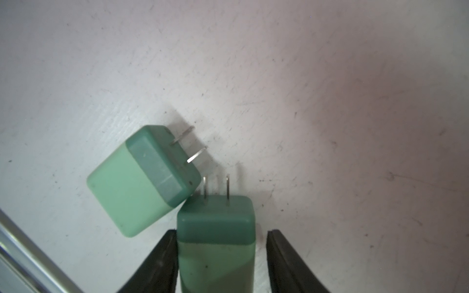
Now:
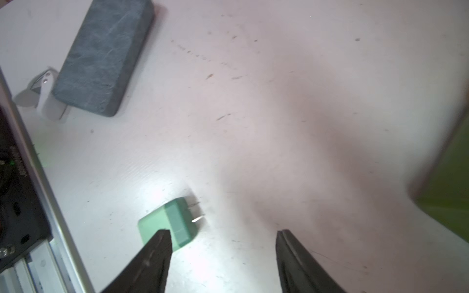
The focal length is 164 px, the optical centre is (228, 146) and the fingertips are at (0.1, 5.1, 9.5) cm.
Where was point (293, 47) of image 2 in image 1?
out of view
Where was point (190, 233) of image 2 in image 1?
[185, 181]
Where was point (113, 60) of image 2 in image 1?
out of view
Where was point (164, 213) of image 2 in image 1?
[129, 154]
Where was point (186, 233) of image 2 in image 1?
[177, 182]
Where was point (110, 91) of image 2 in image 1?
out of view
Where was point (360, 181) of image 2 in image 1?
out of view
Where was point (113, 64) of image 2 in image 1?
out of view
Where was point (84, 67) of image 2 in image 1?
out of view
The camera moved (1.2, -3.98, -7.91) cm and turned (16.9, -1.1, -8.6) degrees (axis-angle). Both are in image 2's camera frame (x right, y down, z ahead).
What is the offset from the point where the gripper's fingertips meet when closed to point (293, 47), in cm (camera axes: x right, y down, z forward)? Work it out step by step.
Same point in image 1: out of view, so can't triangulate
Depth ≈ 21.5 cm
Right of the camera ≈ 8.7 cm
Down from the camera ≈ -12.1 cm
Offset = (right, down, depth) − fingertips = (8.7, -12.1, 21.5) − (0.1, 5.1, 9.5) = (8.6, -17.2, 12.0) cm
Would the fingertips close on that exact spot? no
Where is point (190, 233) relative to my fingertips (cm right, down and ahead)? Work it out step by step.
Same point in image 1: (185, 181)
Lens distortion: small
With the camera's turn undone = (185, 181) rotated by (-16.9, 1.1, 8.6) degrees = (175, 228)
Shift in x = 175 − 190 = -15 px
Pixels from centre = 175 − 228 = -53 px
Depth = (focal length × move right − pixels from centre × move ahead) / shift = (164 × 1.2 − (-53) × (-7.91)) / (-15) = (196.8 − 419.23) / (-15) = -222.43 / (-15) = 14.8 cm
Right of the camera ≈ -3.4 cm
Down from the camera ≈ 7.3 cm
Offset = (right, down, depth) − fingertips = (-3.4, 7.3, 14.8) − (0.1, 5.1, 9.5) = (-3.5, 2.2, 5.3) cm
Would the fingertips close on that exact spot? no
